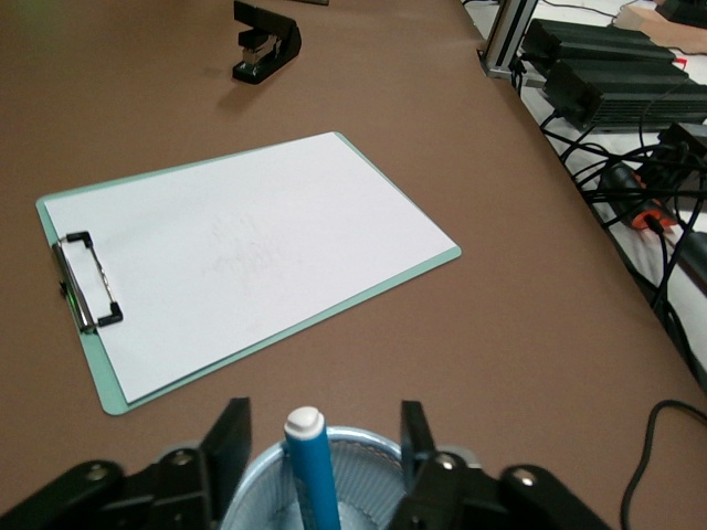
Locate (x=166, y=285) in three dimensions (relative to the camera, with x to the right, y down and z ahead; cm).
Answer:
(-14.4, 1.4, 32.2)

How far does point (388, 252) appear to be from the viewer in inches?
15.18

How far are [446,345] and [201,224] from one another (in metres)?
0.230

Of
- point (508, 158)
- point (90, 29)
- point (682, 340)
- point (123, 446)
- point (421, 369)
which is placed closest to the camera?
point (123, 446)

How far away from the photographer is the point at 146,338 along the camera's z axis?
29.0 cm

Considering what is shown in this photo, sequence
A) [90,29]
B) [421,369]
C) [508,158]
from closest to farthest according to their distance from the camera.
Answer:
[421,369] → [508,158] → [90,29]

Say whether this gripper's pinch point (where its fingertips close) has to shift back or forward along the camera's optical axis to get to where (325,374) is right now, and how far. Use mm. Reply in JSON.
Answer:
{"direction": "forward", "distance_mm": 133}

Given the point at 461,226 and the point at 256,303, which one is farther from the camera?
the point at 461,226

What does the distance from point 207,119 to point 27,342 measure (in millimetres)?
303

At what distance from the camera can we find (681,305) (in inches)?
16.45

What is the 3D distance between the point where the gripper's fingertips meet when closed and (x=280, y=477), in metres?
0.035

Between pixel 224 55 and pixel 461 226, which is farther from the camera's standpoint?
pixel 224 55

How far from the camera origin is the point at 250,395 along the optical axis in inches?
10.98

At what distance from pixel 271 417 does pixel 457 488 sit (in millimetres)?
190

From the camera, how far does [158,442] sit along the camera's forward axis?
0.823ft

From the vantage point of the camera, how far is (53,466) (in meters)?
0.234

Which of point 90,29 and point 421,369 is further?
point 90,29

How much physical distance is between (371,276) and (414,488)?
0.264m

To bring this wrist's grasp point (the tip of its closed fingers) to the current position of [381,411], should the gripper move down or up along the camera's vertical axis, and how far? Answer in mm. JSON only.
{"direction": "down", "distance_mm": 37}

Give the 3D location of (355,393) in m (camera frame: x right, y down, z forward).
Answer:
(-0.001, 0.087, 0.292)

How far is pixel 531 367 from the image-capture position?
0.330 metres

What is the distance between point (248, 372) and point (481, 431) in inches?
6.41

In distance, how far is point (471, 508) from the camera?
103mm

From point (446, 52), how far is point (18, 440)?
77.2cm

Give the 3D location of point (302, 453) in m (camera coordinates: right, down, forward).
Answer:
(-0.020, 0.067, 0.154)

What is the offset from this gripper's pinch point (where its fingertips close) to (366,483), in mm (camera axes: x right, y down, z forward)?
(15, 37, 27)

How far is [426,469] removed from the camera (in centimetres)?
11.1
